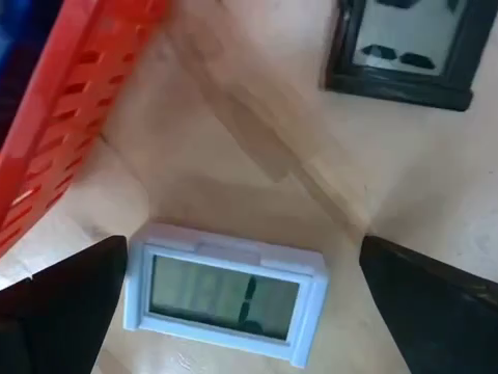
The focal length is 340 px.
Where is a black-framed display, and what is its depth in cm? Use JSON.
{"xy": [410, 48], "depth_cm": 8.0}
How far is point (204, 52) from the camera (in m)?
0.098
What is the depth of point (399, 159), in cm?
9.8
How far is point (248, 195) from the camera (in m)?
0.108
